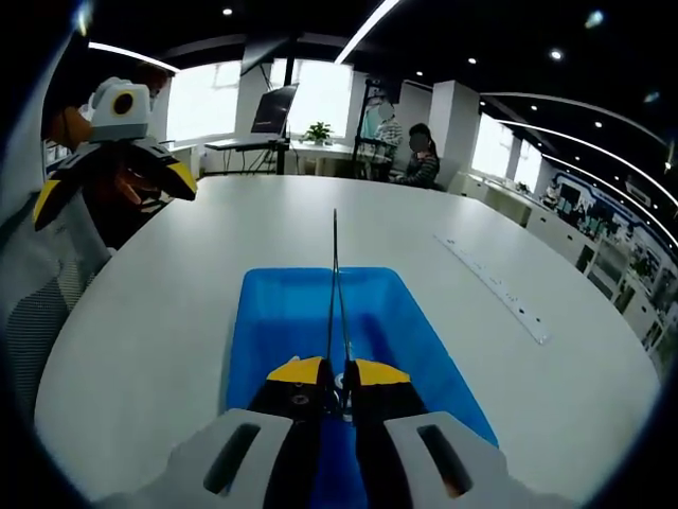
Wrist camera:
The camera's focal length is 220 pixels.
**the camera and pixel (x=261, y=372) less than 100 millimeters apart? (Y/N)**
N

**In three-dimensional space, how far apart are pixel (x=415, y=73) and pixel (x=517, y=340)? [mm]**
Around 4912 millimeters.

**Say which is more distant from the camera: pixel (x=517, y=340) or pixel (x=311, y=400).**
Pixel (x=517, y=340), I'd say.

